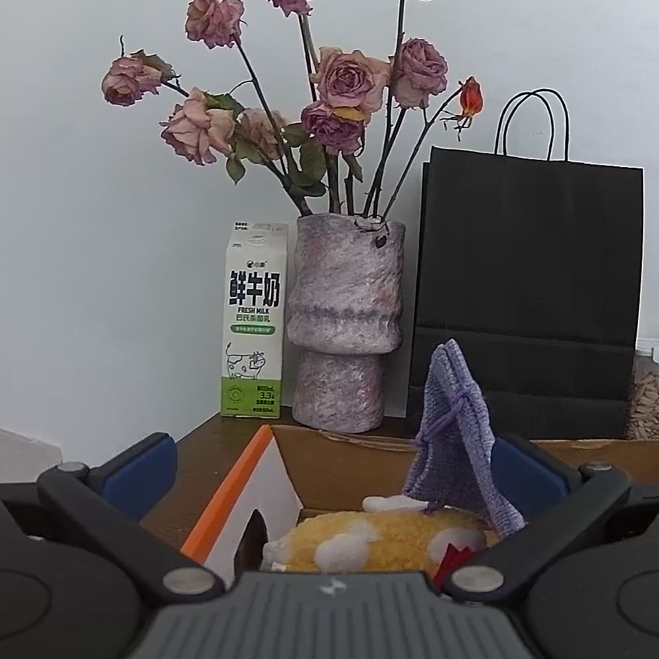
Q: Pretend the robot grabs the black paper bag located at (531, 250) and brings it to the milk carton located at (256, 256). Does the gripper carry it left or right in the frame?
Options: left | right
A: left
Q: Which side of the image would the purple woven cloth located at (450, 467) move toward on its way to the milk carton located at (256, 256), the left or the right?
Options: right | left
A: left
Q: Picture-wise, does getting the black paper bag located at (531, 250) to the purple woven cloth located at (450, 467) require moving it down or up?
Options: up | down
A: down
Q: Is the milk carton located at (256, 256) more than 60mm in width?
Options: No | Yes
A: Yes
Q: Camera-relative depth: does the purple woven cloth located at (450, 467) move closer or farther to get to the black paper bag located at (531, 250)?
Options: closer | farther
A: farther
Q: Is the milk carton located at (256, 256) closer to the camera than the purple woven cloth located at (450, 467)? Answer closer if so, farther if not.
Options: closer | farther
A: farther
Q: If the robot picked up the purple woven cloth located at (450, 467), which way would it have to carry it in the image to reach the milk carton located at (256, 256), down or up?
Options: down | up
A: up
